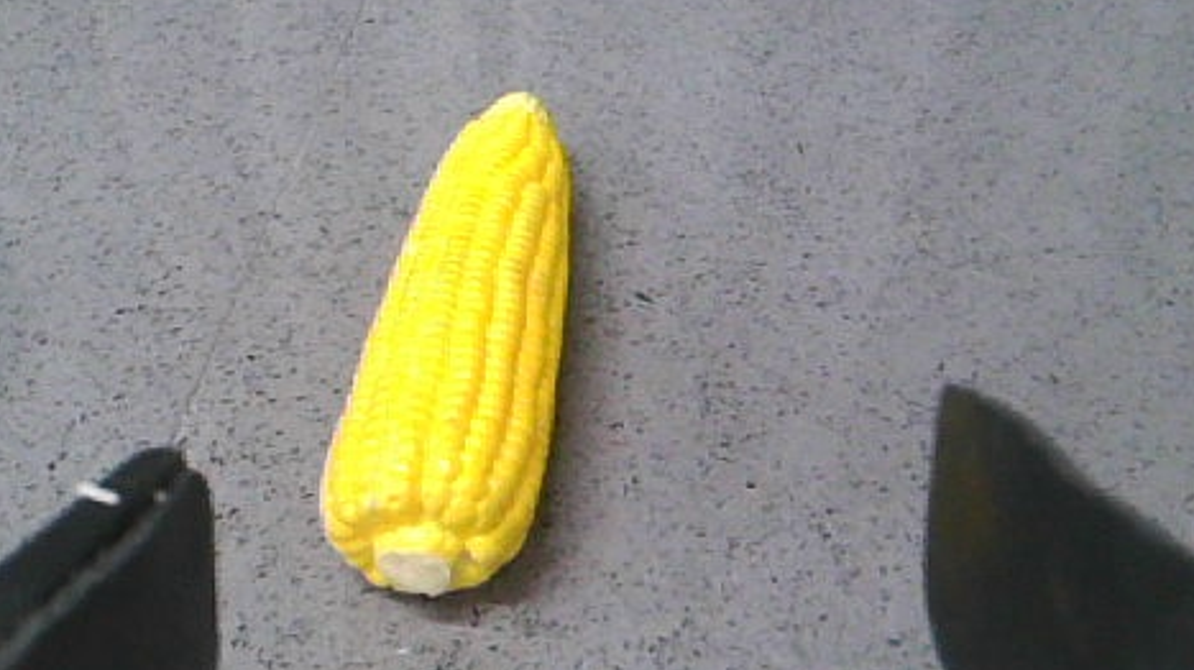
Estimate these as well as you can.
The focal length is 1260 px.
The real-world width of the corn is close to 0.048 metres.
